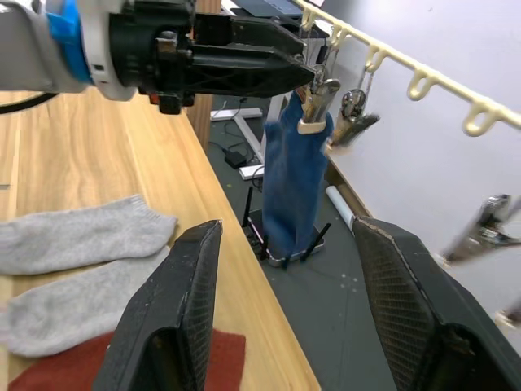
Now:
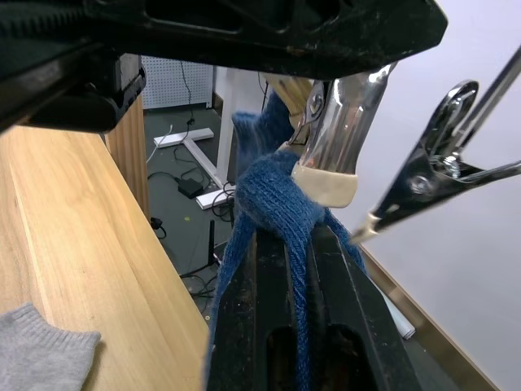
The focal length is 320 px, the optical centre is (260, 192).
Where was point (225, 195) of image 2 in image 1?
[263, 170]
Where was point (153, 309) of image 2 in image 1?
[209, 213]
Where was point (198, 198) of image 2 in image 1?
[241, 169]
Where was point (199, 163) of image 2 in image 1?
[245, 138]
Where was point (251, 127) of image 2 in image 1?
moved
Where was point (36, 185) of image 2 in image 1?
[137, 129]
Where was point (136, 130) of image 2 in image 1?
[206, 100]
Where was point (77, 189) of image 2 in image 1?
[164, 135]
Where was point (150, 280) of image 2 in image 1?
[208, 197]
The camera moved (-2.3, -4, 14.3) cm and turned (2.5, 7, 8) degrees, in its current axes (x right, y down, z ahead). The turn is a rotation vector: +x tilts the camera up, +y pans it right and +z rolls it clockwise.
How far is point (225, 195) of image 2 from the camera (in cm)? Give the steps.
Same point in image 1: (263, 170)
Lens distortion: small
With the camera's turn undone = (263, 170) rotated by (-2.5, -7, -8) degrees = (222, 186)
Shift in y = 186 - 195 = -9 px, too small to triangulate
Estimated depth ≈ 128.0 cm
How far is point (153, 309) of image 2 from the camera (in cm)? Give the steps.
Same point in image 1: (209, 213)
Lens distortion: small
With the camera's turn undone = (209, 213) rotated by (-2.5, -7, -8) degrees = (172, 238)
Shift in y = 238 - 309 = -71 px
Pixels from centre = 238 - 192 = 46 px
Depth = (focal length × move down - pixels from centre × move ahead) / shift = (320 × (-4) - 46 × 14.3) / (-71) = (-1280 - 657.8) / (-71) = -1937.8 / (-71) = 27.3 cm
